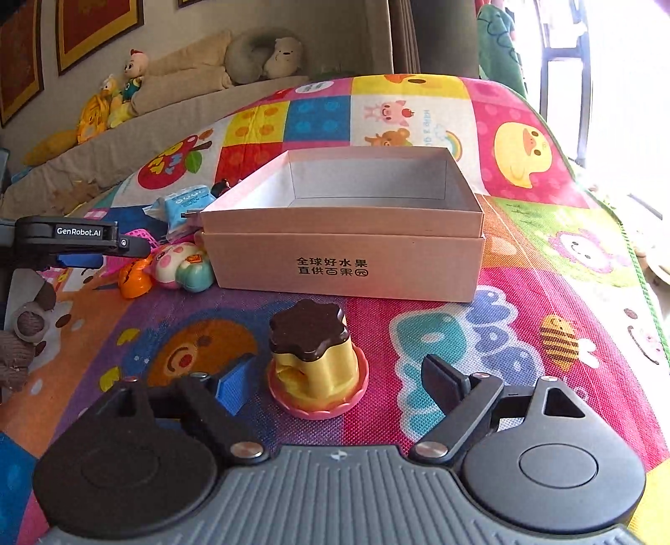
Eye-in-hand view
In this picture, how far from the camera is the point at <423, 53>? (Unit: m)
Answer:
0.727
Can you see whether the point at <128, 72> or the point at <143, 407> is farther from the camera?
Answer:
point at <128, 72>
Which object lies further away from the lens, the point at <255, 273> or the point at <470, 429>?
Answer:
point at <255, 273>
Where along the depth axis is the point at <582, 329>, counting from the camera? (Unit: m)
Answer:
0.173
How far is the point at <537, 67> from where the picture was taken? (Unit: m)
Answer:
2.058
Not the pixel distance, the real one: how far is the point at <537, 67> from the point at <255, 273>? (Unit: m)
Answer:
3.463
